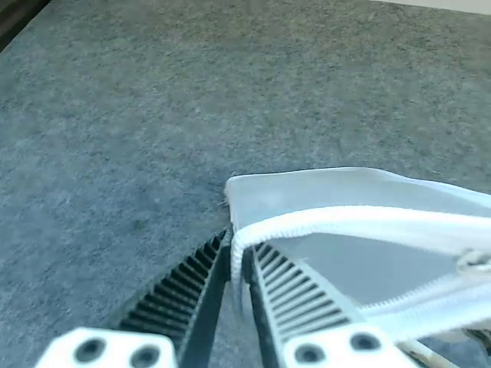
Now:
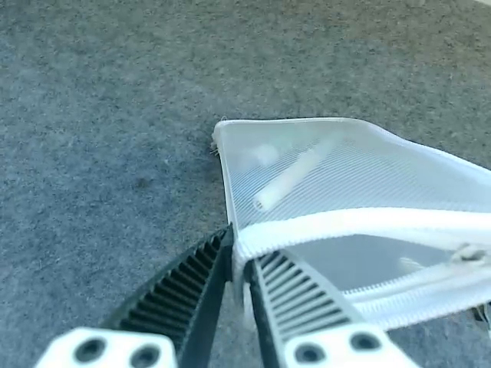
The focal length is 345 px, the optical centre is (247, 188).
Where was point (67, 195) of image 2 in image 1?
[70, 248]
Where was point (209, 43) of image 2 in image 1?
[184, 86]
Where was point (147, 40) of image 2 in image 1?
[128, 94]
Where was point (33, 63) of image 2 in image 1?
[26, 134]
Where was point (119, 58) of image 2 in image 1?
[104, 115]
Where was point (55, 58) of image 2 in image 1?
[46, 125]
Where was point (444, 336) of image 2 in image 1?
hidden
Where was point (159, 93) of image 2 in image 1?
[144, 140]
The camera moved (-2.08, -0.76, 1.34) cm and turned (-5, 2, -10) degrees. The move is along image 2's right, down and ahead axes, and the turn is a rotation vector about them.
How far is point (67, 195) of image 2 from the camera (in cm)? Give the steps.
In image 1: (70, 248)
Lens distortion: small
Corrected for the turn = (70, 248) rotated by (5, -2, 10) degrees = (51, 185)
Disparity in x = 51 - 67 = -16 px
Pixels from centre = 51 - 247 = -196 px
Depth = (focal length × move right - pixels from centre × move ahead) / disparity = (345 × (-2.08) - (-196) × 1.34) / (-16) = (-717.6 - (-262.64)) / (-16) = -454.96 / (-16) = 28.4 cm
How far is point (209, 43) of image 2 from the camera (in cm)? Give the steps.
In image 1: (184, 86)
Lens distortion: small
Corrected for the turn = (184, 86) rotated by (5, -2, 10) degrees = (191, 41)
Disparity in x = 191 - 209 = -18 px
Pixels from centre = 191 - 247 = -56 px
Depth = (focal length × move right - pixels from centre × move ahead) / disparity = (345 × (-2.08) - (-56) × 1.34) / (-18) = (-717.6 - (-75.04)) / (-18) = -642.56 / (-18) = 35.7 cm
